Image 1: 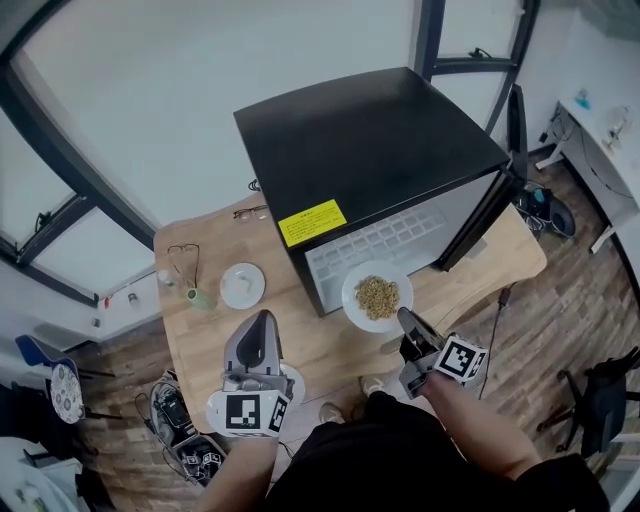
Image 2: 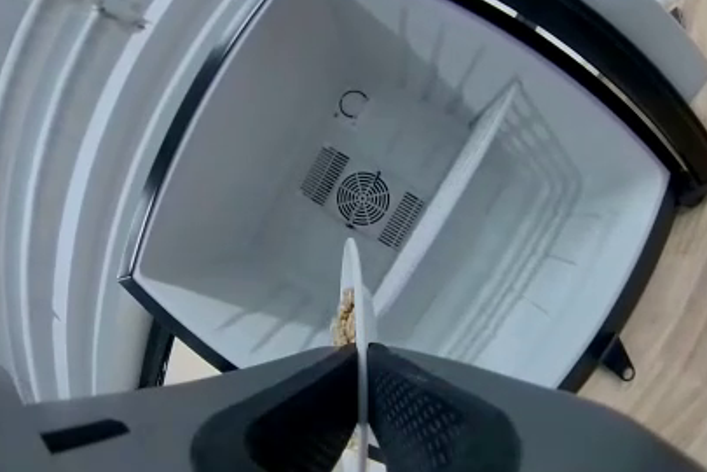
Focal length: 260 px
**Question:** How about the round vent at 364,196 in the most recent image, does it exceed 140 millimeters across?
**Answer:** No.

